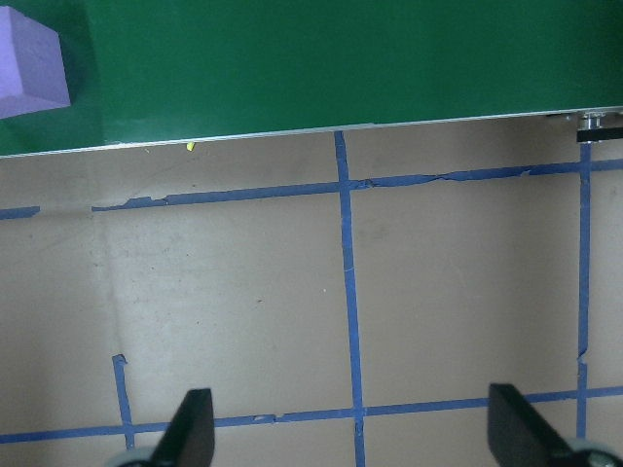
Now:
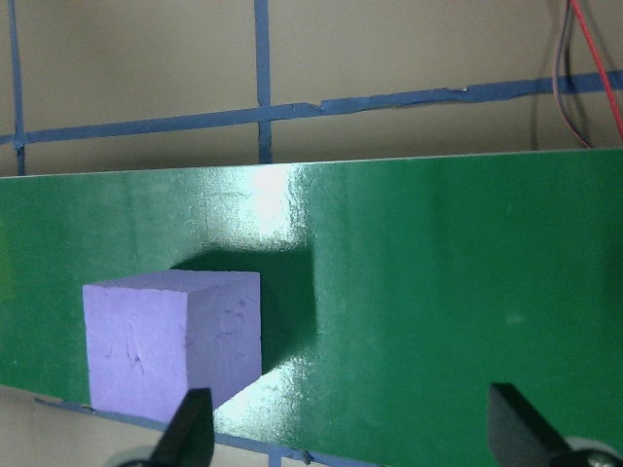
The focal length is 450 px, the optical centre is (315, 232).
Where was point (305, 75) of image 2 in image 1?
out of view
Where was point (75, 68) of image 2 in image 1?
out of view
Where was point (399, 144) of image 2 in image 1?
out of view
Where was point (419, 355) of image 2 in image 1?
[483, 45]
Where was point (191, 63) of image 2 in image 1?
out of view
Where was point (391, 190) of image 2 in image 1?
out of view
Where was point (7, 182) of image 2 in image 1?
out of view
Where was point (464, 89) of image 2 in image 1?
out of view
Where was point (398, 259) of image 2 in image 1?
out of view
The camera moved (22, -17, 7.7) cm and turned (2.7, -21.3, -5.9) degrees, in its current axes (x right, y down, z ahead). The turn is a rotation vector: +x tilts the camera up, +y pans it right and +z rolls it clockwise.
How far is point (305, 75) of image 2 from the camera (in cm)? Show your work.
Same point in image 1: out of view, so can't triangulate
Depth ≈ 29.3 cm
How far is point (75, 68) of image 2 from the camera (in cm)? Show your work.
Same point in image 1: out of view, so can't triangulate
Depth ≈ 36.6 cm
